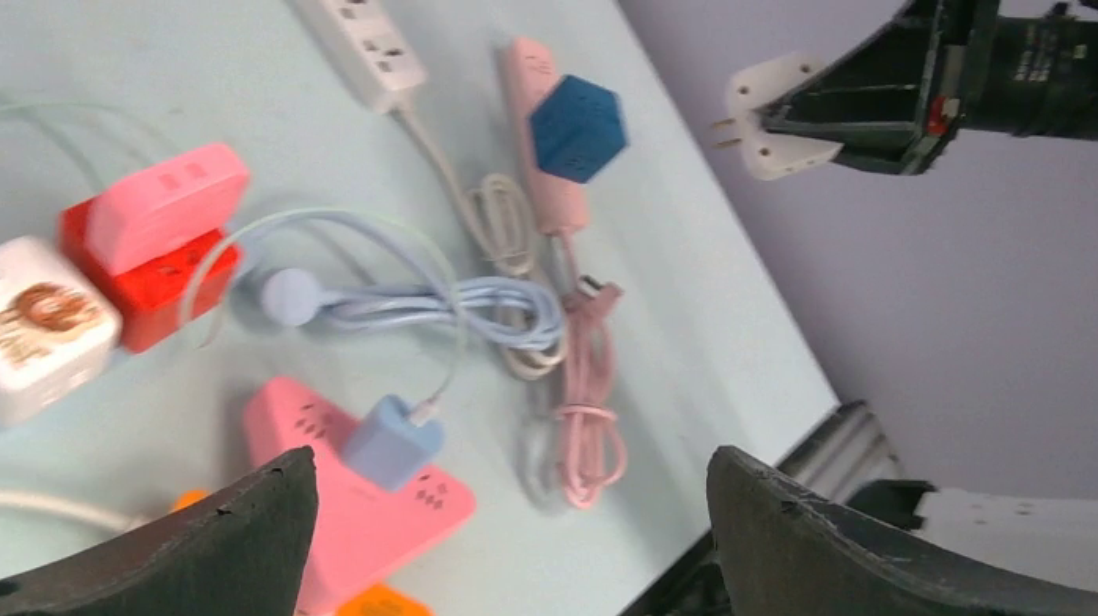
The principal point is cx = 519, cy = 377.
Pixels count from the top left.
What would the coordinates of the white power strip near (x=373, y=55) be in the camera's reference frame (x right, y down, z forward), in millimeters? [-113, -250, 521]
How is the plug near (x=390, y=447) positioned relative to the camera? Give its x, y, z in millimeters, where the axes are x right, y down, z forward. [-71, 38, 373]
